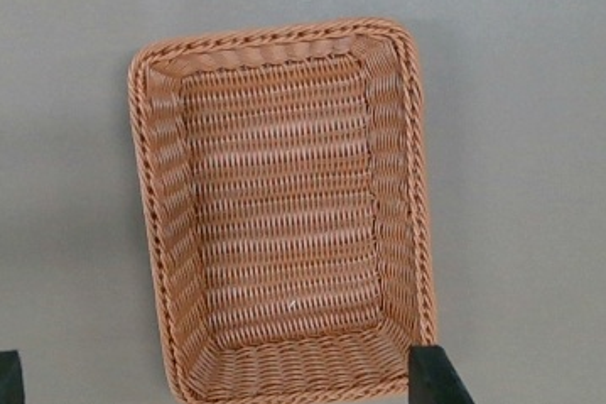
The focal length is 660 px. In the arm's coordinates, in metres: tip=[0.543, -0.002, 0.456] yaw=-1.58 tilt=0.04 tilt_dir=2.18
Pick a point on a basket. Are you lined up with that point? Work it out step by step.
Basket: at (277, 136)
Spot straight below the gripper: (260, 118)
Offset right in the image ≈ 0.015 m
Offset up in the image ≈ -0.017 m
Image right, in the arm's axes = (cos(yaw), sin(yaw)) = (cos(-1.58), sin(-1.58)) = (-0.009, -1.000)
Image up, in the arm's axes = (-sin(yaw), cos(yaw)) = (1.000, -0.009)
Move = offset right * image right + offset up * image up = 0.015 * (-0.009, -1.000) + (-0.017) * (1.000, -0.009) = (-0.017, -0.015) m
Goal = tip + move = (0.543, -0.002) + (-0.017, -0.015) = (0.526, -0.017) m
Distance to move = sqrt((-0.017)^2 + (-0.015)^2) = 0.023 m
Lined up (within 0.02 m)? 0.023 >= 0.02, so no
